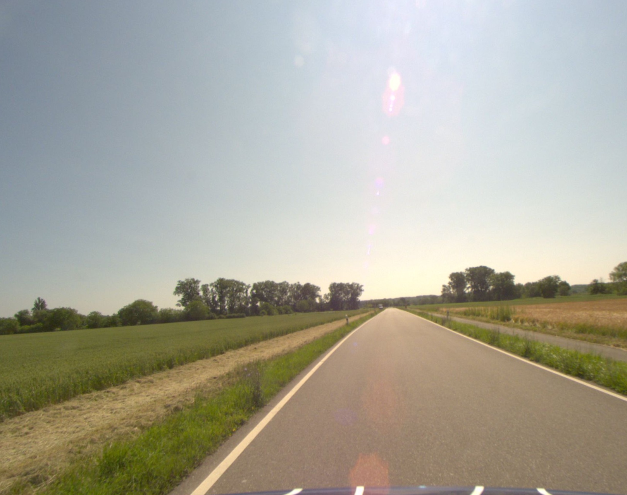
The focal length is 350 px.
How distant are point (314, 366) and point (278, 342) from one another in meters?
15.2

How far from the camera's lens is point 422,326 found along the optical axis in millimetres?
22674

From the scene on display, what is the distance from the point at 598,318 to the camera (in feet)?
55.0

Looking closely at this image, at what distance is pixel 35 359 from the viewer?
69.6ft

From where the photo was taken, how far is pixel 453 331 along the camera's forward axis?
60.2ft

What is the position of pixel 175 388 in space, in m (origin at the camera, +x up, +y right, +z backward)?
(-4.36, -4.15, -10.88)

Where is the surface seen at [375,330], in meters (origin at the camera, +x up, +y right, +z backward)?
(-5.18, 3.95, -21.27)

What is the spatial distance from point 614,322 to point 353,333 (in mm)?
13154

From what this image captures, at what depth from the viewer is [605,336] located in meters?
12.1

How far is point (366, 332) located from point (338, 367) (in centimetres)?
1147

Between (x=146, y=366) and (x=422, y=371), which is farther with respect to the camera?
(x=146, y=366)

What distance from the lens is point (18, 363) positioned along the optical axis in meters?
19.5

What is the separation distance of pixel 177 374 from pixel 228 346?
691cm

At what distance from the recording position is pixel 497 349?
1107cm

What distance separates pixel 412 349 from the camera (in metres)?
12.1

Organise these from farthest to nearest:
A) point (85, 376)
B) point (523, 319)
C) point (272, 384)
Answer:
point (523, 319) → point (85, 376) → point (272, 384)

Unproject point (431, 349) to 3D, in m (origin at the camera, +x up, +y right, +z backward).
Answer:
(-3.63, 4.31, -11.85)

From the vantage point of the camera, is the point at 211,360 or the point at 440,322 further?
the point at 440,322

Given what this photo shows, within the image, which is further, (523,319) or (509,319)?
(509,319)

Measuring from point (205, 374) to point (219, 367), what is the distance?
1.97 meters

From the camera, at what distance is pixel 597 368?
6335mm

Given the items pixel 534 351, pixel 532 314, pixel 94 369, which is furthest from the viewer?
pixel 532 314

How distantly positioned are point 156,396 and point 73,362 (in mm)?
10976
